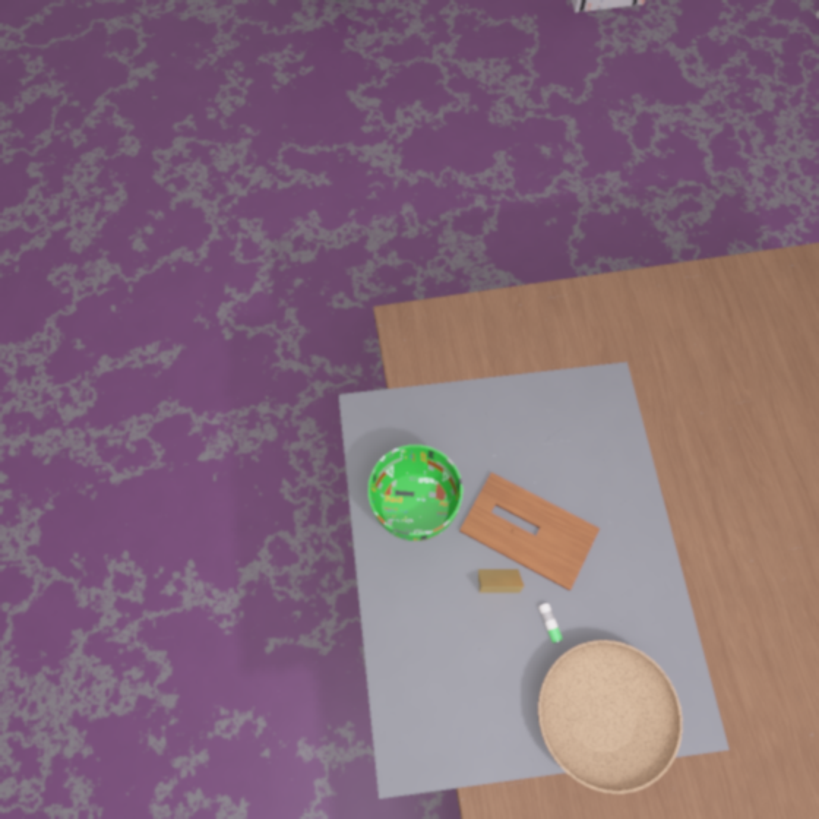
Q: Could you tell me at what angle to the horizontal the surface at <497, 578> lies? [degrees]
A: 53 degrees
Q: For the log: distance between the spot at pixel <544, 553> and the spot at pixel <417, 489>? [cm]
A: 20.1 centimeters
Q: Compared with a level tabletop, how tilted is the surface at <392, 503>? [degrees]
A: 0 degrees
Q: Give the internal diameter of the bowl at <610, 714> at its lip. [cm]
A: 17.2 centimeters
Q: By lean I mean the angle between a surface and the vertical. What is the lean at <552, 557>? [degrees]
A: 90 degrees
